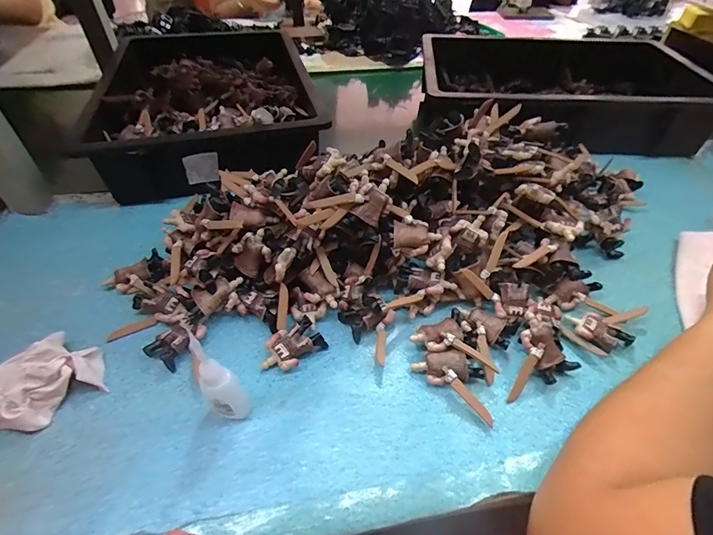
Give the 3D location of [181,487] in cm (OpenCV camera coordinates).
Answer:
(-13.0, 16.3, 28.9)

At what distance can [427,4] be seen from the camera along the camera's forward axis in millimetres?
913

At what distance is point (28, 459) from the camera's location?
299mm

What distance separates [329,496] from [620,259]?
16.39 inches

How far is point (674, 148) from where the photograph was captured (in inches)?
22.95

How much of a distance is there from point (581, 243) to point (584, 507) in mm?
314

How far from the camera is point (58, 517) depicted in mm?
273

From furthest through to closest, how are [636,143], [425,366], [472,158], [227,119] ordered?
[636,143], [227,119], [472,158], [425,366]

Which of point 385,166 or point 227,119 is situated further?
point 227,119

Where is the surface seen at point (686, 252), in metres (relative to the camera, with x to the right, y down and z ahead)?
(0.378, -0.017, 0.447)

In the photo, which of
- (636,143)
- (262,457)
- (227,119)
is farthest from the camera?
(636,143)

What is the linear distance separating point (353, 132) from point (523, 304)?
3.221ft

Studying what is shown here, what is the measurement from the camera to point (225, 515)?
0.277 m

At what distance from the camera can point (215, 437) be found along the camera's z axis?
1.030ft

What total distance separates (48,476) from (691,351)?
500mm

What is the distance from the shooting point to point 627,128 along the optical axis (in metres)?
0.573

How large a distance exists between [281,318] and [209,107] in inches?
14.65

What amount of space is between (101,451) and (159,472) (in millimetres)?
52

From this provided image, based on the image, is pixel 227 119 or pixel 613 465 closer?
pixel 613 465

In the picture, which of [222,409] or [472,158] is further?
[472,158]

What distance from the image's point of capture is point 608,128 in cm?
57.4

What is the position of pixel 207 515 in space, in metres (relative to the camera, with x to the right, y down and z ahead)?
(-0.106, 0.175, 0.276)

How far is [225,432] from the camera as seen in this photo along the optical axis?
316 mm
